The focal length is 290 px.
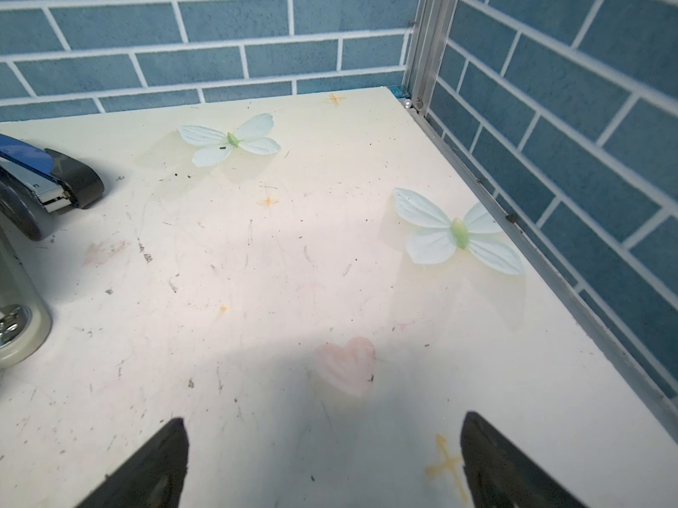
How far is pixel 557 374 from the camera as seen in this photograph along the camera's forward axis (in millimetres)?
175

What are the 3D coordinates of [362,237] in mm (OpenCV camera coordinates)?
(19, -12, 232)

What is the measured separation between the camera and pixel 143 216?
23.0cm

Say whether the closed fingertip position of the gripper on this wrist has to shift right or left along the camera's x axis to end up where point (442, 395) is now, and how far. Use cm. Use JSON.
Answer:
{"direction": "right", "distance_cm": 6.5}

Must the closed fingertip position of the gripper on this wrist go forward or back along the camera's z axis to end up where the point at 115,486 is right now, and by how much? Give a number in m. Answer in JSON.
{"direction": "back", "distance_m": 0.031}

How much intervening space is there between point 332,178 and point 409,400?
0.190 meters

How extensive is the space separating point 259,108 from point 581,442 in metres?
0.397

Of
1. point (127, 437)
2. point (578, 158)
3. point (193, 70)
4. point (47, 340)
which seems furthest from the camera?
point (193, 70)

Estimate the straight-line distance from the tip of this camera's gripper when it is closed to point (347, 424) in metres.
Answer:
0.064

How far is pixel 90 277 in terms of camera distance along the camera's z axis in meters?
0.191

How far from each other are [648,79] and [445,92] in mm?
221

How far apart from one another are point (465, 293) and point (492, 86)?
0.784 ft

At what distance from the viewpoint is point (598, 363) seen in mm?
181

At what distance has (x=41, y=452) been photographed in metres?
0.128

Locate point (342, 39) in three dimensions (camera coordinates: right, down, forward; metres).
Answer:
(0.003, -0.257, 0.375)

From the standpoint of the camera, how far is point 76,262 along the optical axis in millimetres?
197

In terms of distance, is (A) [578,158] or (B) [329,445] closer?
(B) [329,445]

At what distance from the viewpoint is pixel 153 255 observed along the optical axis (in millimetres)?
206

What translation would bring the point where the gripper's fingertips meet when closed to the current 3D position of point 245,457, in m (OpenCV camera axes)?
(-0.038, 0.040, 0.042)

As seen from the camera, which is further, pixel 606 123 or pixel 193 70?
pixel 193 70

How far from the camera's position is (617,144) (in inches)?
8.81

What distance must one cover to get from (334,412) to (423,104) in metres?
0.417

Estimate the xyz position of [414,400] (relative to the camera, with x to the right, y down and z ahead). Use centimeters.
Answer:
(4.1, 7.5, 15.8)

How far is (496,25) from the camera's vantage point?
310mm

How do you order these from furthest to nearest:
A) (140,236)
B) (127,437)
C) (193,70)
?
(193,70) > (140,236) > (127,437)

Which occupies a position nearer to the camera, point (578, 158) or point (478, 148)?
point (578, 158)

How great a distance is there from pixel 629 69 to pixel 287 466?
1.035 ft
